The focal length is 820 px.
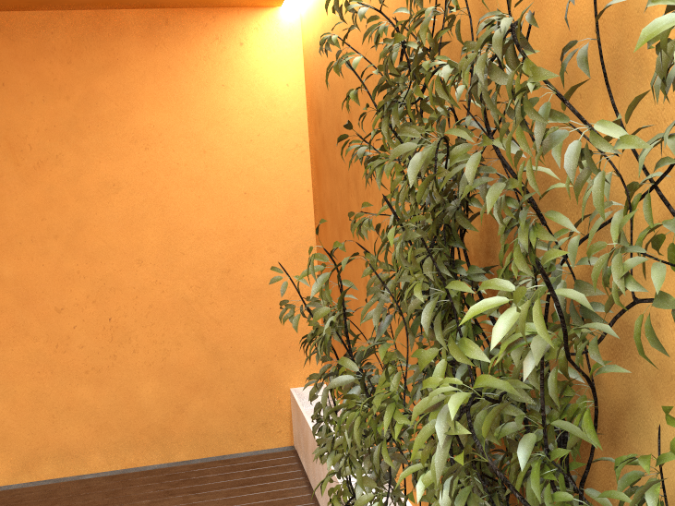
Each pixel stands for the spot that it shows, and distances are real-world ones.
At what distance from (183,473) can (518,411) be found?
429 cm

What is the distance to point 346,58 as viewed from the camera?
2830 mm

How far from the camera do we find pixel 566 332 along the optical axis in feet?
3.96

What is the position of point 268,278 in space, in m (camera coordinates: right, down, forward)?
(-0.47, 0.17, 5.61)

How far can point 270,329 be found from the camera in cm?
565

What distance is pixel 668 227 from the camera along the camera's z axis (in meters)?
1.23

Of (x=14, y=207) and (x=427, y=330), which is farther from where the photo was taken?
(x=14, y=207)

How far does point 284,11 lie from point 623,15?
4.19 meters

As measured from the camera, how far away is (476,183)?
1.58m

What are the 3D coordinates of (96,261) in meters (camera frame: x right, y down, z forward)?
(-1.56, 0.05, 5.40)

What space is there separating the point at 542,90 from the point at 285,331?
12.9 ft

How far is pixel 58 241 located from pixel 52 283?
28 cm

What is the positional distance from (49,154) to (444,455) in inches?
181

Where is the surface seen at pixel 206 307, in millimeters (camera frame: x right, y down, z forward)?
(-876, 366, 5552)

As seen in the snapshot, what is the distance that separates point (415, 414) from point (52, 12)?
4.70 m

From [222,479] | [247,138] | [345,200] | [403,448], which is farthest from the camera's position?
[247,138]

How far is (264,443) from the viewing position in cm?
570

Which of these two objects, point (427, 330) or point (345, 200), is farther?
point (345, 200)

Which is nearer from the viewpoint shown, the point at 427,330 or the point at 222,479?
the point at 427,330

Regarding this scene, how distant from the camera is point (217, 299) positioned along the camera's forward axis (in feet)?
18.2

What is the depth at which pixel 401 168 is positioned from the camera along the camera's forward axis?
207cm

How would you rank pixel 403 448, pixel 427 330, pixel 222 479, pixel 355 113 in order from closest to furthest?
pixel 427 330, pixel 403 448, pixel 355 113, pixel 222 479

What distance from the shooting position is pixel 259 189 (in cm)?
555
